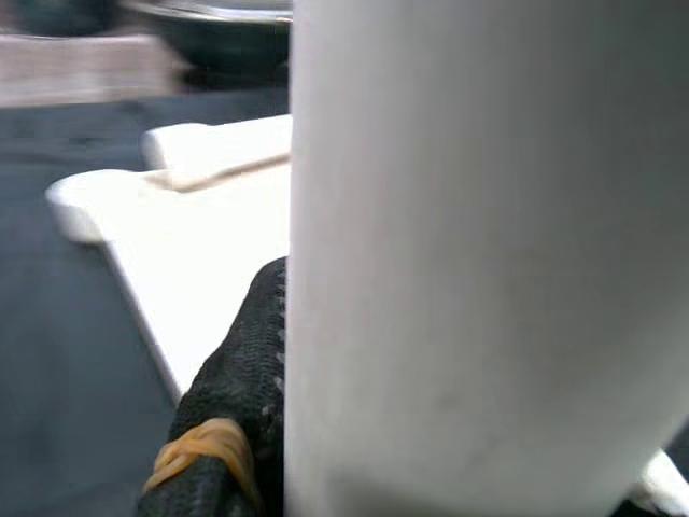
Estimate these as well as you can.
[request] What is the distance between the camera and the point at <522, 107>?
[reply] Approximately 7.0 cm.
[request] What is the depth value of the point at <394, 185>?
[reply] Approximately 7.6 cm.
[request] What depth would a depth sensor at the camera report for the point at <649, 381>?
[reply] Approximately 6.8 cm.
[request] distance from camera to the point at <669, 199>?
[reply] Approximately 7.2 cm.
